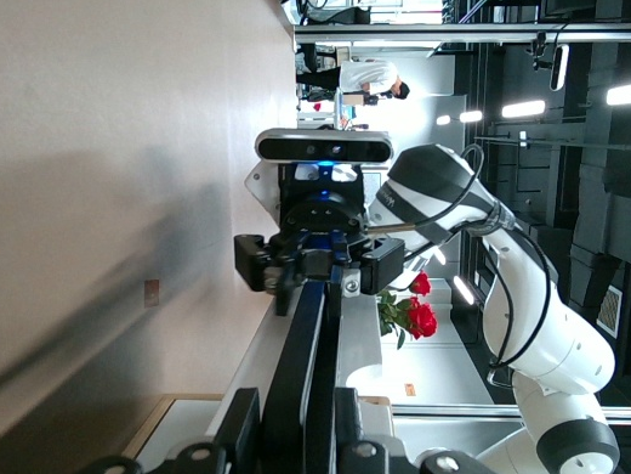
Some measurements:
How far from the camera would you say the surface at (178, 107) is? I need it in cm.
48.0 cm
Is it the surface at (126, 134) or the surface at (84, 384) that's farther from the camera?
the surface at (126, 134)
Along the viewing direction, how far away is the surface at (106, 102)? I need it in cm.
33.7 cm
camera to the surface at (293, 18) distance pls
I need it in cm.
127.6 cm
